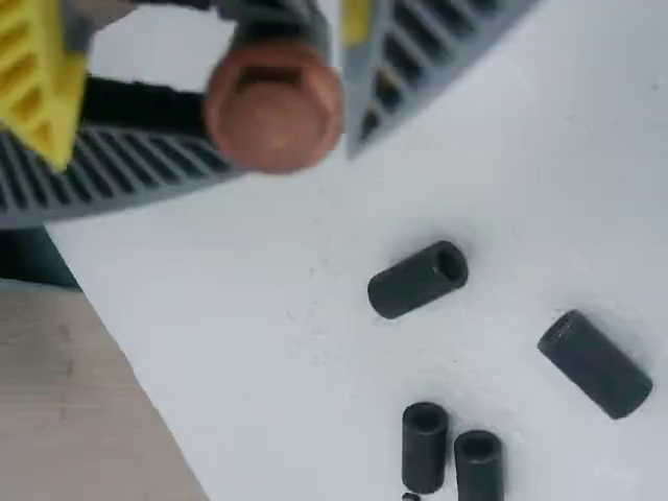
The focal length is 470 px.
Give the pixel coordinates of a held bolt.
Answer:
[272, 116]

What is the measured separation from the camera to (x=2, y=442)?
23.7 cm
